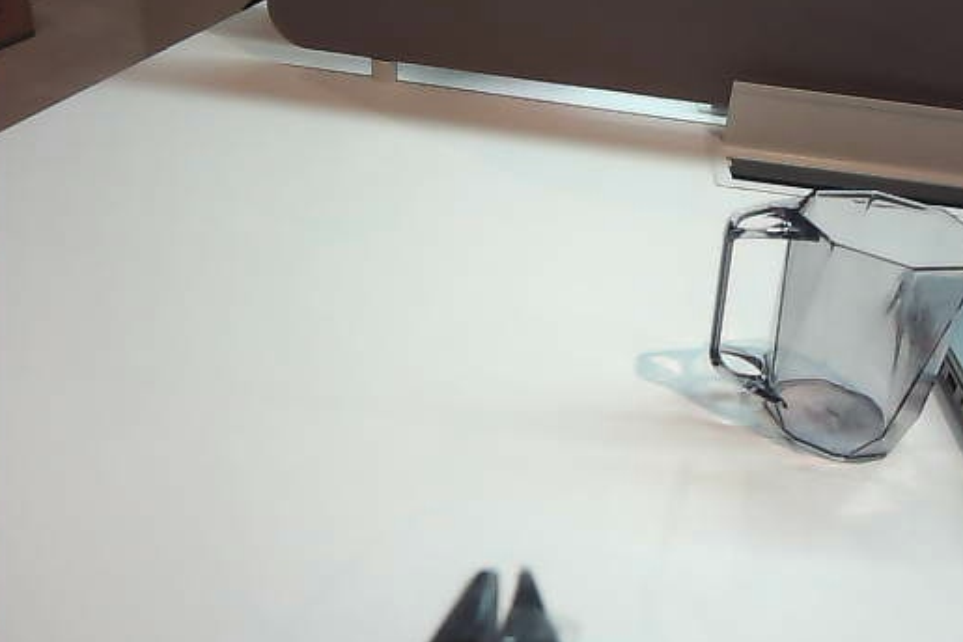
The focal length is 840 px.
In a sideways sweep starting at the far left edge of the camera view, does the gripper line up with the cup after or before its current spot? after
Suppose the handle gets nudged to the right in the picture; would it end up more centred? no
